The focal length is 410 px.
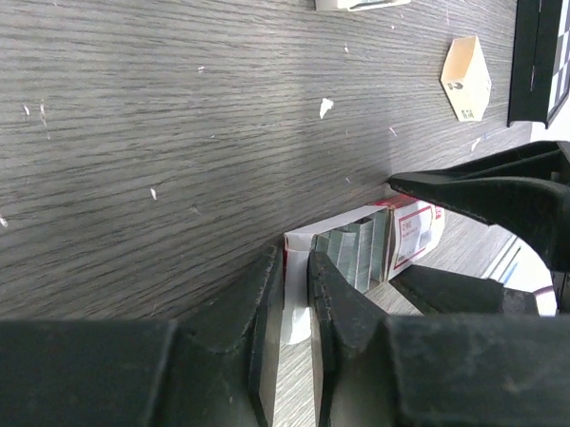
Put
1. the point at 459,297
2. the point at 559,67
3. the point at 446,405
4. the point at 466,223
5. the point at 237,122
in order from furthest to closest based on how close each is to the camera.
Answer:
the point at 559,67 > the point at 466,223 > the point at 459,297 > the point at 237,122 > the point at 446,405

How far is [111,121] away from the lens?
97 mm

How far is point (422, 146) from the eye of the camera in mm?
249

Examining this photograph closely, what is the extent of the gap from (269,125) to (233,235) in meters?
0.039

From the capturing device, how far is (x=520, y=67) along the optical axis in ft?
1.290

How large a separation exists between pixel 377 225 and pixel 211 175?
0.288 feet

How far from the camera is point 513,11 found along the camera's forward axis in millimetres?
368

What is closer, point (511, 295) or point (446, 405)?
point (446, 405)

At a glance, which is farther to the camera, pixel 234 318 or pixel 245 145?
pixel 245 145

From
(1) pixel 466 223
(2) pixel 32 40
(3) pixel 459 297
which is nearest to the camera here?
(2) pixel 32 40

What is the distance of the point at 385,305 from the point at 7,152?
0.691ft

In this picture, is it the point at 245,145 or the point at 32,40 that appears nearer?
the point at 32,40

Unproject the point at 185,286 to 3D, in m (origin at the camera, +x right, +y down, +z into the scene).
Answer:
(-0.029, 0.022, 0.123)

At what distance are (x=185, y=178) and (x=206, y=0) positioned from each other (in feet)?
0.160

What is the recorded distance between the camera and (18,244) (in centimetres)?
8.6

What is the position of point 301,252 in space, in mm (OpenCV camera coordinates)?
(6, 14, 143)

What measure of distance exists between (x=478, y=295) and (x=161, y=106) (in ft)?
0.556

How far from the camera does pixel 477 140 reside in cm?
34.3

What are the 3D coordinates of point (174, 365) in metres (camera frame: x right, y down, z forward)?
(-0.010, 0.014, 0.038)

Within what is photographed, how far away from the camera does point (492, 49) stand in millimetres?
335

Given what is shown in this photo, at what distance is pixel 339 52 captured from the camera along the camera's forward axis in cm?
16.4

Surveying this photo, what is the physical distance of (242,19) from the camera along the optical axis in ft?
0.401
